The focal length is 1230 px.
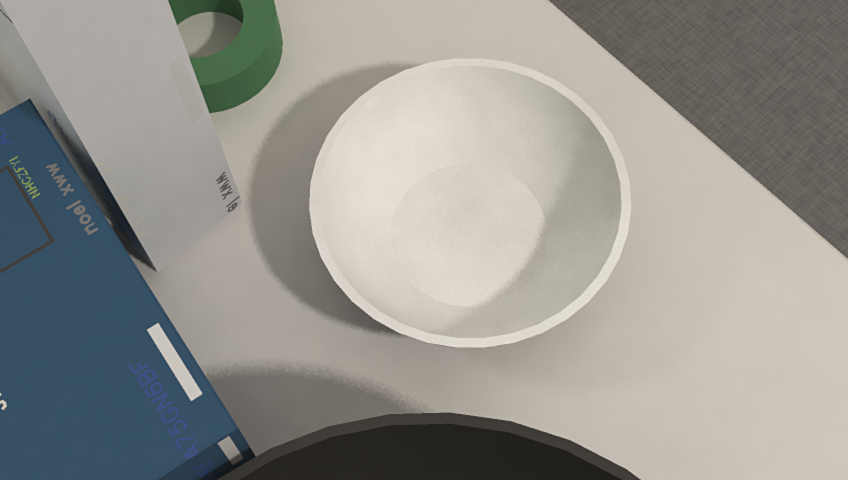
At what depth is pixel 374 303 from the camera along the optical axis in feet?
1.267

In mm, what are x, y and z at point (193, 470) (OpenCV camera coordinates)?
(-59, 59, 314)

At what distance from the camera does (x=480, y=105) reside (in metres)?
0.421

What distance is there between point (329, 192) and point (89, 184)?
77 mm

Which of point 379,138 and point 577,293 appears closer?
point 577,293

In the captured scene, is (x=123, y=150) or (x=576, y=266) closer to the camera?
(x=123, y=150)

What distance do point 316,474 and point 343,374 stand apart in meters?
0.071

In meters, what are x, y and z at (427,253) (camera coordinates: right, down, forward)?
(0.001, 0.005, 0.415)

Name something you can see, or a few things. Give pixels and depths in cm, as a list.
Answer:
- bowl (470, 202): 42.2 cm

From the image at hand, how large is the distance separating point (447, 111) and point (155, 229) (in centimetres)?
10.6

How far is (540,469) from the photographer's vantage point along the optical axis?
0.333 metres

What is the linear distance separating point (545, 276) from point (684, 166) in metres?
0.067

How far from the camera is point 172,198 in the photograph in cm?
39.0

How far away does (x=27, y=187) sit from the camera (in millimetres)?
336

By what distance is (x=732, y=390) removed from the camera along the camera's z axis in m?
0.397

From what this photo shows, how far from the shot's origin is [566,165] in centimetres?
41.5

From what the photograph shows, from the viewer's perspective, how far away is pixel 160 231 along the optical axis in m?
0.400

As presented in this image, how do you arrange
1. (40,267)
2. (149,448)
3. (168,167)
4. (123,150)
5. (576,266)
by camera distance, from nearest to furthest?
(149,448)
(40,267)
(123,150)
(168,167)
(576,266)
